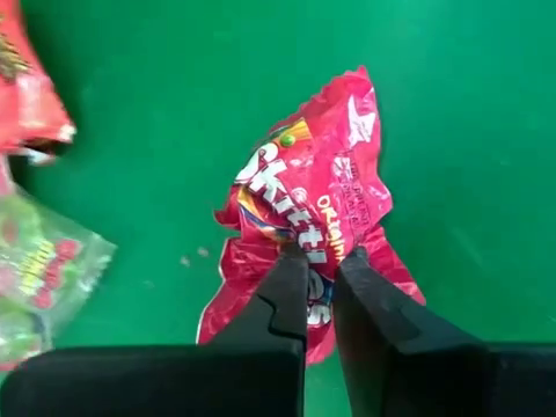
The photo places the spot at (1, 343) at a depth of 13.4 centimeters.
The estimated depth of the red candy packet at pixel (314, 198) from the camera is 10.0 centimeters.
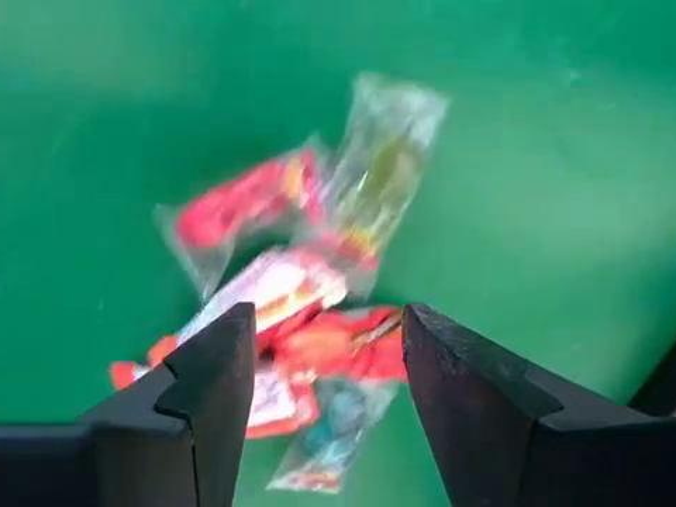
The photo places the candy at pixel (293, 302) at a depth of 17.1 centimeters.
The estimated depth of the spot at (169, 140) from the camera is 15.6 centimeters.
